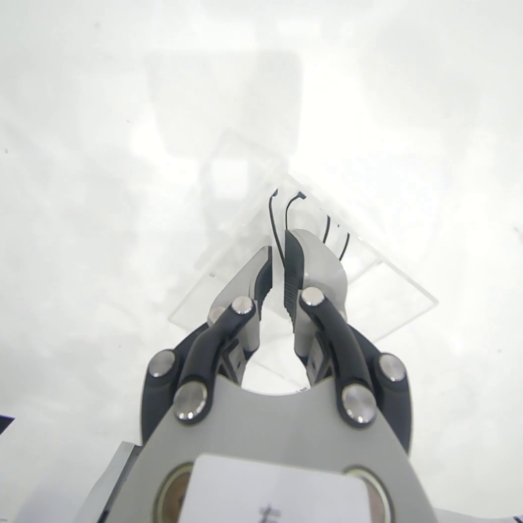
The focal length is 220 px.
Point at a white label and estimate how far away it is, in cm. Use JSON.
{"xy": [228, 489], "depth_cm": 4.4}
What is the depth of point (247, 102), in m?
0.10
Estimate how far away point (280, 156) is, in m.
0.11
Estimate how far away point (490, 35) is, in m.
0.09
